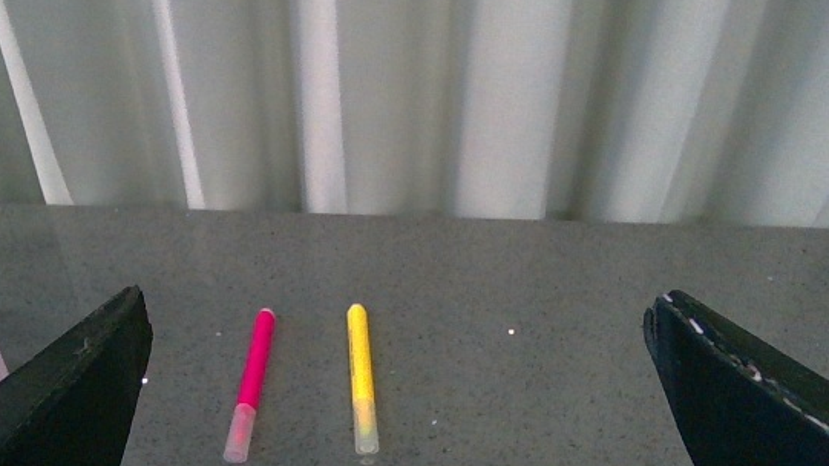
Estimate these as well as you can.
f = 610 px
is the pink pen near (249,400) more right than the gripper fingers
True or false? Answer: false
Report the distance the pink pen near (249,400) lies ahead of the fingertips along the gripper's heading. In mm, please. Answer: approximately 213 millimeters
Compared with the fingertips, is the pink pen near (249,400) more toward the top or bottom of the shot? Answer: bottom
